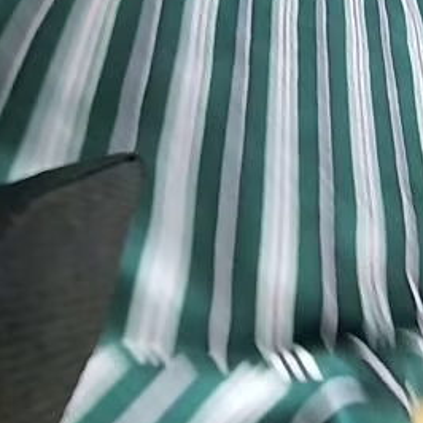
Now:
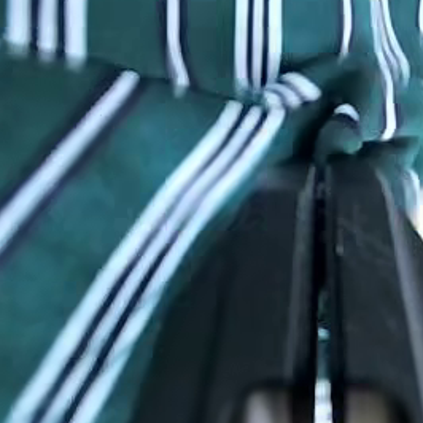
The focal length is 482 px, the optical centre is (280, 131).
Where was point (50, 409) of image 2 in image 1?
out of view
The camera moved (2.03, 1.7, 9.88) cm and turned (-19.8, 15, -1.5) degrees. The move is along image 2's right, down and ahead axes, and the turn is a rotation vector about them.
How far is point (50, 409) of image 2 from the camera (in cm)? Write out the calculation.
Match in image 1: out of view, so can't triangulate
Estimated depth ≈ 9.3 cm
